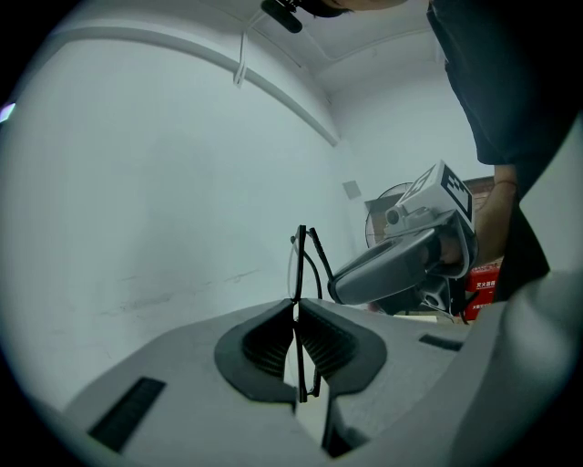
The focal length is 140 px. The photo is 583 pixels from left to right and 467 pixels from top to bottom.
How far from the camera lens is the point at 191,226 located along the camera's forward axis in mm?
358

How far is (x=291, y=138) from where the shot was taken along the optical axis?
32.28 inches

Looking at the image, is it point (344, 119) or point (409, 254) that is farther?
point (344, 119)

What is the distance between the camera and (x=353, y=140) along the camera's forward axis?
1424mm

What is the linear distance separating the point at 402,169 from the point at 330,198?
0.932 meters

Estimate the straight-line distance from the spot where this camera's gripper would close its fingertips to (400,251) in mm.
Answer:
90

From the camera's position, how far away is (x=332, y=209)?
1.118 meters

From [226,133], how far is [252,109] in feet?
0.929

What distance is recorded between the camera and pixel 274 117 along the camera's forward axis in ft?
2.337

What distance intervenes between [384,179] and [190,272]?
5.758 ft

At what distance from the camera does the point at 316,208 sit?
3.018ft

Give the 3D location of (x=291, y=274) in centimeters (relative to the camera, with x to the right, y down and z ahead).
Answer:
(-0.6, 20.5, 64.9)

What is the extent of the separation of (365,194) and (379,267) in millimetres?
1602

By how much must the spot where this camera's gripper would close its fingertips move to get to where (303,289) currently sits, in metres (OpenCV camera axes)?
(0.049, 0.257, 0.595)

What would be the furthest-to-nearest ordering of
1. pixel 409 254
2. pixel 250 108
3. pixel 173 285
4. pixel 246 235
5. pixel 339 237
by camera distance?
pixel 339 237 > pixel 250 108 > pixel 246 235 > pixel 173 285 > pixel 409 254

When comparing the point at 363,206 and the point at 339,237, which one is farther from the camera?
the point at 363,206

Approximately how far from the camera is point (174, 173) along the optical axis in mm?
323

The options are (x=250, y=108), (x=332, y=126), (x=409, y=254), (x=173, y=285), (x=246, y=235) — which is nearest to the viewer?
(x=409, y=254)

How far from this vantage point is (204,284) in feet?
1.185

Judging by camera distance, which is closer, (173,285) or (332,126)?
(173,285)

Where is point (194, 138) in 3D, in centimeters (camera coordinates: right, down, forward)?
(-34.9, -33.2, 36.7)

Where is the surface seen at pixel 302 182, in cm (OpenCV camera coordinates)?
(6.2, -31.1, 83.9)

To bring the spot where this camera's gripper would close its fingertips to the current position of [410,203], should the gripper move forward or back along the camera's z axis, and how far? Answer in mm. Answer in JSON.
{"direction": "forward", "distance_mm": 23}

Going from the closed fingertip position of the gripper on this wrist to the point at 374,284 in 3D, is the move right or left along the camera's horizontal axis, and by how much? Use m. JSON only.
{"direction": "right", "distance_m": 0.059}

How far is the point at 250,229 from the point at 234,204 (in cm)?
11.0

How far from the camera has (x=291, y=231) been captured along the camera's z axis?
0.693 meters

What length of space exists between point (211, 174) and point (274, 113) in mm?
660
